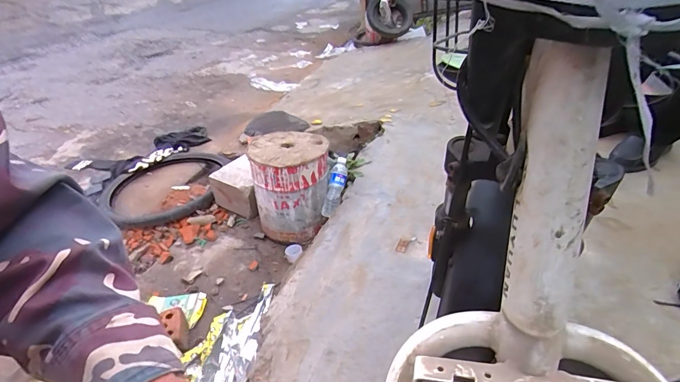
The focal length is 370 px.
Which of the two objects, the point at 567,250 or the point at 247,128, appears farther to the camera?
the point at 247,128

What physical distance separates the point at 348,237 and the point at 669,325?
71.6 centimetres

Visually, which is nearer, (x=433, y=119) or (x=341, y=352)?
(x=341, y=352)

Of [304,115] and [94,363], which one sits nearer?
[94,363]

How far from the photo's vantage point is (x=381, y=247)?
1.008 m

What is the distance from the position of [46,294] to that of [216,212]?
132.3 cm

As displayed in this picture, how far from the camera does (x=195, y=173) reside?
5.944ft

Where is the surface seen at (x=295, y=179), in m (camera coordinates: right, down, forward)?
(-0.148, -0.038, 1.220)

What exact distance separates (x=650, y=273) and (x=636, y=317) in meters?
0.136

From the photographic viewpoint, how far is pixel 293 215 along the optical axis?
129.6 cm

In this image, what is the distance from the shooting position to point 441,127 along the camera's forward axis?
1533 mm

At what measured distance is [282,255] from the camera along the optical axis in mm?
1316

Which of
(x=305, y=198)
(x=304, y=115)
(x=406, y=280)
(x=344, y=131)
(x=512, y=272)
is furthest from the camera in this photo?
(x=304, y=115)

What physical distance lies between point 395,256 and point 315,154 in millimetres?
458

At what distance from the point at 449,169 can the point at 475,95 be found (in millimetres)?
107

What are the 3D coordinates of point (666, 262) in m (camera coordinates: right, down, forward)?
(0.722, 0.157, 0.828)

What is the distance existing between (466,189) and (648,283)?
64.3 centimetres

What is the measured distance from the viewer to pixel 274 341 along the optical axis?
838 millimetres

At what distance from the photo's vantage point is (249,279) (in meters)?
1.253

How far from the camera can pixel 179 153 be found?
193.0cm

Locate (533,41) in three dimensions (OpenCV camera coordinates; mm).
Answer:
(135, -105, 259)

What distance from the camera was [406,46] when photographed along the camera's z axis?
2701 millimetres

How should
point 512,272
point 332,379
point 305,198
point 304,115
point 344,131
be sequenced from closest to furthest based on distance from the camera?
point 512,272
point 332,379
point 305,198
point 344,131
point 304,115
